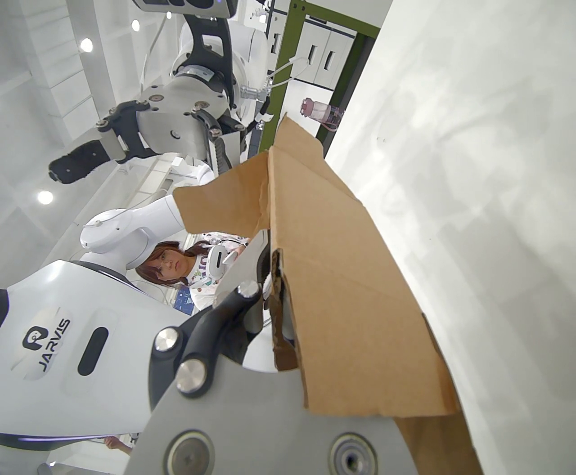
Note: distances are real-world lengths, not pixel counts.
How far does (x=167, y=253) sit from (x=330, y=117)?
93.2 cm

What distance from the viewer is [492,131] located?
16.6cm

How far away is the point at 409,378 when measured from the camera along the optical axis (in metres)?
0.064

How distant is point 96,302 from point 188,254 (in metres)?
0.686

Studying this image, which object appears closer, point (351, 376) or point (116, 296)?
point (351, 376)

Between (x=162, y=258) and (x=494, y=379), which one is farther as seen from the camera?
(x=162, y=258)

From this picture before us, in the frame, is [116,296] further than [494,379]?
Yes

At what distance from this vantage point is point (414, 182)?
0.836ft

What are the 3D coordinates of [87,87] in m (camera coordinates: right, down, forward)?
(-3.705, -2.712, 3.832)

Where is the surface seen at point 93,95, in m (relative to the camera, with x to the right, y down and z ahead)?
(-3.799, -2.695, 4.080)

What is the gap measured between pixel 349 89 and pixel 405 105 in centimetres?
75.3

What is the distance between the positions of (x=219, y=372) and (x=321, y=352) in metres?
0.030

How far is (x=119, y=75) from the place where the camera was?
4.267 metres

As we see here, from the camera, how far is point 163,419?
0.162 ft

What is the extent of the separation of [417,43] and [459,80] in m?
0.118

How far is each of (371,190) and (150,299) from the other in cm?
46.7

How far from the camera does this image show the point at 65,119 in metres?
3.546

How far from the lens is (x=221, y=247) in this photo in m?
0.993

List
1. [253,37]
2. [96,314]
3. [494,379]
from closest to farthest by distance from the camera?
[494,379] < [253,37] < [96,314]

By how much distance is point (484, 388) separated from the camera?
5.57 inches

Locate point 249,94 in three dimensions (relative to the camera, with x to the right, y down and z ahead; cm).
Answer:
(-3.3, -14.2, 22.6)

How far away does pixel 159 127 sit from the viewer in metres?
0.169

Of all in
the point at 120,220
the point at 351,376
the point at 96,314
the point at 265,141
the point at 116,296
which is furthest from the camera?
the point at 265,141
